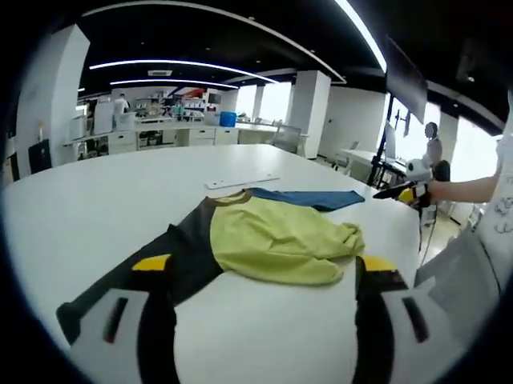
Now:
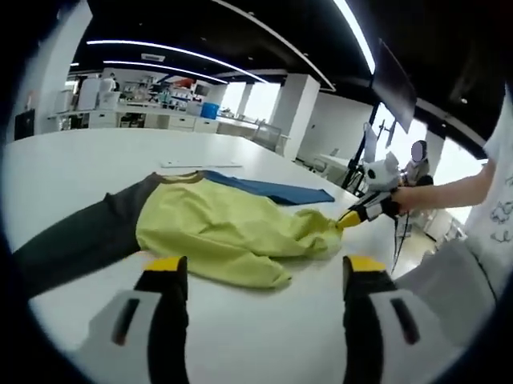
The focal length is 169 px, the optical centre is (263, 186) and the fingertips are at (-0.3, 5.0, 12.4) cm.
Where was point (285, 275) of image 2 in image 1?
[339, 271]
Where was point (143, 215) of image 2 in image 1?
[213, 240]
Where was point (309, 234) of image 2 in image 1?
[351, 236]
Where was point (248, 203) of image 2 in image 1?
[298, 215]
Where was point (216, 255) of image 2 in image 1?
[287, 264]
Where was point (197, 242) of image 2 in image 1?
[270, 256]
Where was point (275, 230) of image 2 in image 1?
[327, 237]
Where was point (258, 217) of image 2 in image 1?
[311, 227]
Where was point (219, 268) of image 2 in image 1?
[291, 274]
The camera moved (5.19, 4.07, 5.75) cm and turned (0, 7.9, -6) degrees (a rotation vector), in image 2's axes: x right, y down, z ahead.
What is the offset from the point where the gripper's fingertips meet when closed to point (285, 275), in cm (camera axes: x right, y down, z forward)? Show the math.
Match in image 1: (339, 271)
Lens distortion: too large to triangulate
Depth by eye ~ 20.3 cm
Right of the camera ~ 3.0 cm
Down from the camera ~ 11.9 cm
From the fingertips = (right, down, depth) - fingertips = (3.0, 11.9, 20.3) - (-0.3, 5.0, 12.4) = (3.3, 6.9, 7.9) cm
Is that point where the fingertips would close? no
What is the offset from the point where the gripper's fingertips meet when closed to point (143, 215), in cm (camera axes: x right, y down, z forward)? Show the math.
Match in image 1: (213, 240)
Lens distortion: too large to triangulate
Depth by eye ~ 21.4 cm
Right of the camera ~ -19.0 cm
Down from the camera ~ 4.6 cm
From the fingertips = (right, down, depth) - fingertips = (-19.0, 4.6, 21.4) - (-0.3, 5.0, 12.4) = (-18.7, -0.4, 9.0) cm
Is that point where the fingertips would close? no
